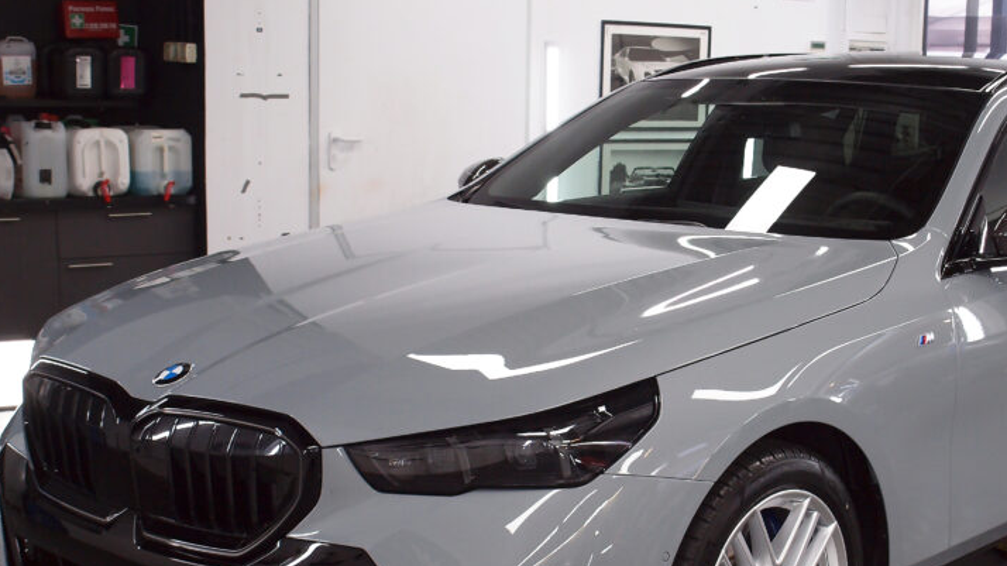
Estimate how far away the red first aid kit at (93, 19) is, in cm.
709.8
